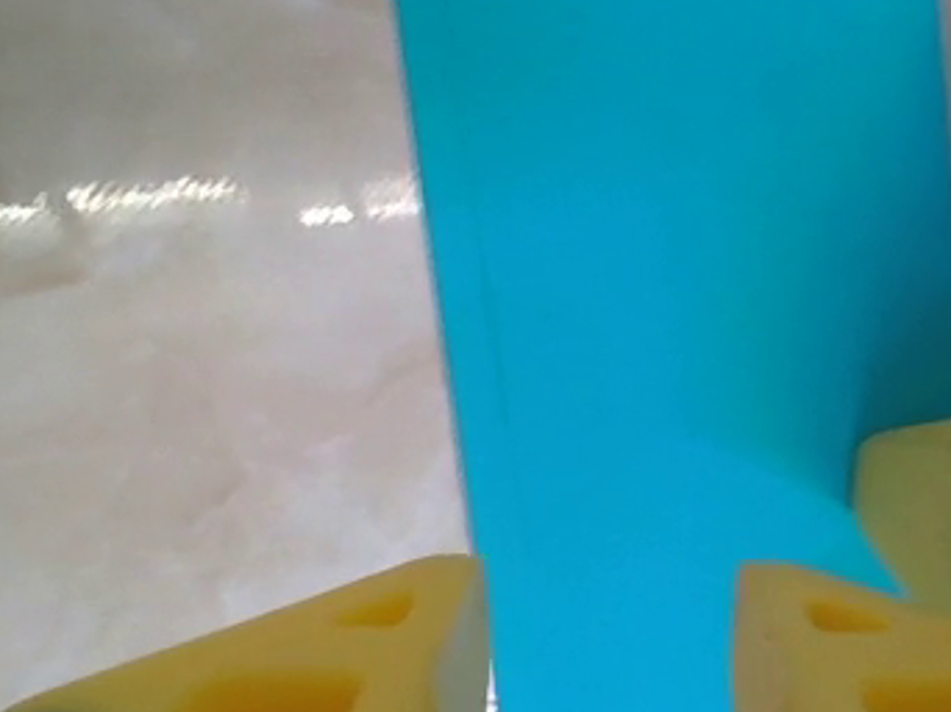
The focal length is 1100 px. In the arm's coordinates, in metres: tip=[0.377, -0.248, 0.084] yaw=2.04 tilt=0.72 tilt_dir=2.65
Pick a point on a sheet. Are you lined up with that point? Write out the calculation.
Sheet: pixel (682, 232)
Spot straight below the gripper: (323, 434)
Error right in the image ≈ 0.048 m
Error up in the image ≈ 0.027 m
Image right, in the arm's axes = (cos(yaw), sin(yaw)) = (cos(2.04), sin(2.04)) = (-0.452, 0.892)
Image up, in the arm's axes = (-sin(yaw), cos(yaw)) = (-0.892, -0.452)
Move = error right × image right + error up × image up = 0.048 × (-0.452, 0.892) + 0.027 × (-0.892, -0.452) = (-0.046, 0.031) m
New position = tip + move = (0.377, -0.248) + (-0.046, 0.031) = (0.331, -0.217) m
Distance to move = √((-0.046)² + 0.031²) = 0.055 m
Lined up (within 0.02 m)? 0.055 ≥ 0.02, so no
